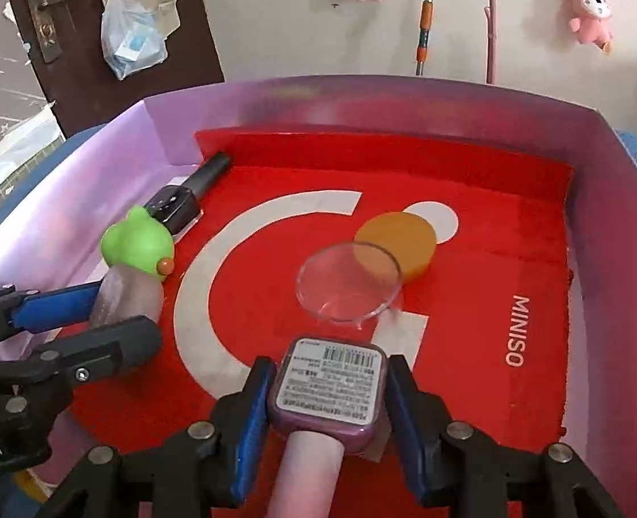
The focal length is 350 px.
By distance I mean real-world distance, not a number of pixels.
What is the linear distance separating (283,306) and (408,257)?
61 mm

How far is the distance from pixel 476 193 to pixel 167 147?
0.793 ft

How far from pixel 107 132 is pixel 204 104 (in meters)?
0.08

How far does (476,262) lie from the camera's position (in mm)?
155

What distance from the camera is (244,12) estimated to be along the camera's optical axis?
110.2 centimetres

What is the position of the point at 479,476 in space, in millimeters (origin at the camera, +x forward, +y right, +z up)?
(58, 34, -46)

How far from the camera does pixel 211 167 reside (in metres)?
0.23

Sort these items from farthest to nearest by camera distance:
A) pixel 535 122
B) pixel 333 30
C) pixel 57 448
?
1. pixel 333 30
2. pixel 535 122
3. pixel 57 448

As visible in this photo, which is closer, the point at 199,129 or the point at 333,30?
the point at 199,129

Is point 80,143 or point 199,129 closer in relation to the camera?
point 199,129

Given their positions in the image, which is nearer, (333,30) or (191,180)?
(191,180)

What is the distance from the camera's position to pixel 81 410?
13.2 centimetres

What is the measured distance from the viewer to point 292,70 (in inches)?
49.81

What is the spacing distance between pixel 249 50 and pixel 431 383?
1.48 metres

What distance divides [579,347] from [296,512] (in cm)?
12.8

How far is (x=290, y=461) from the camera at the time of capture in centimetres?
8.6

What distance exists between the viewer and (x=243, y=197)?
224mm

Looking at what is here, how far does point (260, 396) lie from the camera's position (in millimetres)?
95

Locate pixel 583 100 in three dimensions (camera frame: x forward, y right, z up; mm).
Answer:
(912, 971, 608)

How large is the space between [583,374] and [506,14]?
4.066 feet

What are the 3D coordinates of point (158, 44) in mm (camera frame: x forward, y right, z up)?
(817, -479, 645)

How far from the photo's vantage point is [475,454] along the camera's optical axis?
65mm

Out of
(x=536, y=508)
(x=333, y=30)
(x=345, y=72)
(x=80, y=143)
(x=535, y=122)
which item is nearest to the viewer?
(x=536, y=508)
